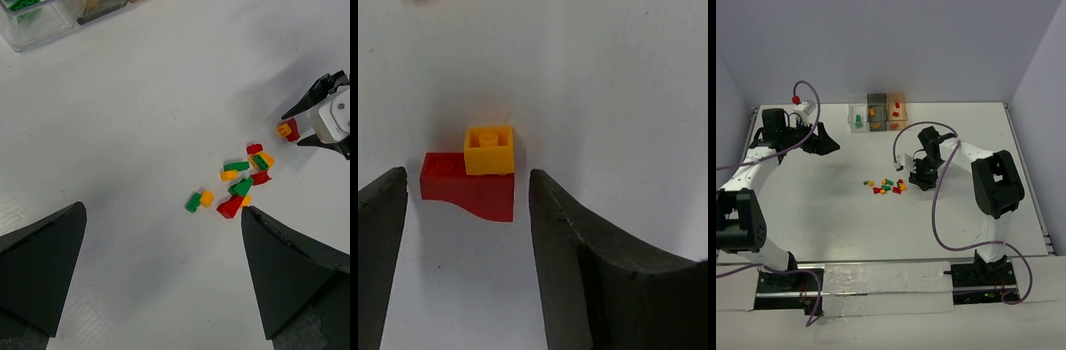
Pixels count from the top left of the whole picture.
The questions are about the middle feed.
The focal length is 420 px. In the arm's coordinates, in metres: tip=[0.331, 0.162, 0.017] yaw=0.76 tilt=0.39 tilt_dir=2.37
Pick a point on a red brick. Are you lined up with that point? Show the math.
Red brick: at (471, 193)
Going straight down, the gripper lands at: (466, 177)
Offset right in the image ≈ 0.002 m
Offset up in the image ≈ -0.001 m
Image right, in the arm's axes = (cos(yaw), sin(yaw)) = (cos(0.76), sin(0.76)) = (0.725, 0.689)
Image up, in the arm's axes = (-sin(yaw), cos(yaw)) = (-0.689, 0.725)
Move = offset right * image right + offset up * image up = 0.002 * (0.725, 0.689) + (-0.001) * (-0.689, 0.725) = (0.002, 0.001) m
Target = tip + move = (0.331, 0.162) + (0.002, 0.001) = (0.333, 0.163) m
Distance to move = sqrt(0.002^2 + 0.001^2) = 0.002 m
Lined up (within 0.02 m)? 0.002 < 0.02, so yes
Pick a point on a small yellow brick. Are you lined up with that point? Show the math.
Small yellow brick: at (490, 150)
Going straight down, the gripper lands at: (466, 177)
Offset right in the image ≈ 0.008 m
Offset up in the image ≈ 0.017 m
Image right, in the arm's axes = (cos(yaw), sin(yaw)) = (cos(0.76), sin(0.76)) = (0.725, 0.689)
Image up, in the arm's axes = (-sin(yaw), cos(yaw)) = (-0.689, 0.725)
Move = offset right * image right + offset up * image up = 0.008 * (0.725, 0.689) + 0.017 * (-0.689, 0.725) = (-0.006, 0.018) m
Target = tip + move = (0.331, 0.162) + (-0.006, 0.018) = (0.325, 0.180) m
Distance to move = sqrt((-0.006)^2 + 0.018^2) = 0.019 m
Lined up (within 0.02 m)? 0.019 < 0.02, so yes
